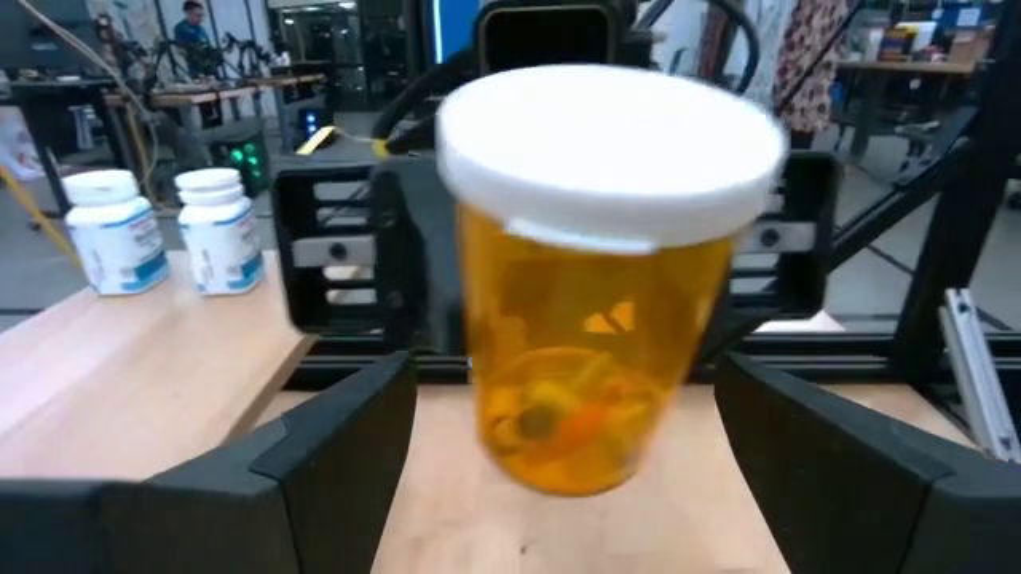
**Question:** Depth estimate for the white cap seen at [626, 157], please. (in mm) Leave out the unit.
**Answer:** 61

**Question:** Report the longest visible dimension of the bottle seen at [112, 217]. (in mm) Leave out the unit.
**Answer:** 88

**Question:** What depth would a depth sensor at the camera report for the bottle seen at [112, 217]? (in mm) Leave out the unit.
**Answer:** 354

